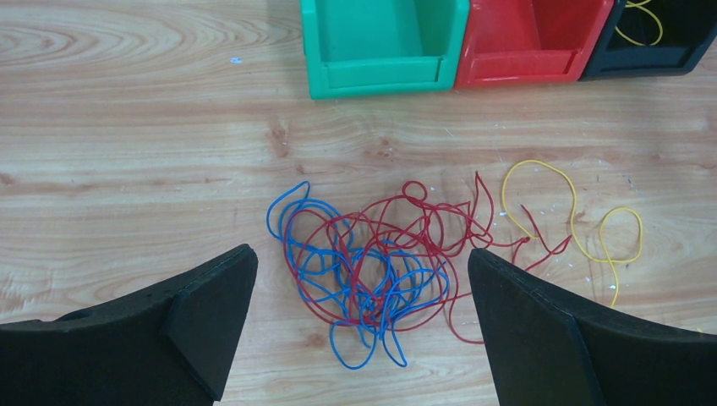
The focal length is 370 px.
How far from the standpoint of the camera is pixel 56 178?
0.283 m

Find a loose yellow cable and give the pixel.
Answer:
(572, 221)

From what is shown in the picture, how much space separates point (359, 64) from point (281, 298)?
0.195m

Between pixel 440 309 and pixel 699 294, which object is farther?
pixel 699 294

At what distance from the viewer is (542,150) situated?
34.5 centimetres

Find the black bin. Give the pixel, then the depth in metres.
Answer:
(646,57), 0.328 metres

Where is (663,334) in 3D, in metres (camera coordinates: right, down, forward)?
(0.052, 0.022, 0.063)

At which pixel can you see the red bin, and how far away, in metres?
[524,67], 0.309 metres

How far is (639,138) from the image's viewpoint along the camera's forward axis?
0.362 meters

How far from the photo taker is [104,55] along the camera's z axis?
0.984ft

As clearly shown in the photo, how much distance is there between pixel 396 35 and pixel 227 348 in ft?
1.005

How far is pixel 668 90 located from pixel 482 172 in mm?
229

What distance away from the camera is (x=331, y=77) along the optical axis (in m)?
0.285

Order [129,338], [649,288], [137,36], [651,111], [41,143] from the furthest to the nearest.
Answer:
[651,111] > [649,288] > [137,36] > [41,143] > [129,338]

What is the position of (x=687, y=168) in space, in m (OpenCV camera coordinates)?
(0.327, -0.038, 0.365)

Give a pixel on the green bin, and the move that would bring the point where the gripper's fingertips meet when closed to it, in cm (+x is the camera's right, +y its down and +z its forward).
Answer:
[380, 78], offset (1.4, -12.2, 14.5)

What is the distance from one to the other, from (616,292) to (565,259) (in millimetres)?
59

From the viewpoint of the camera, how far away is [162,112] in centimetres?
30.1

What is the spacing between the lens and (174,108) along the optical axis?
0.303 meters

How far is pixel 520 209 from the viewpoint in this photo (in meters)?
0.335
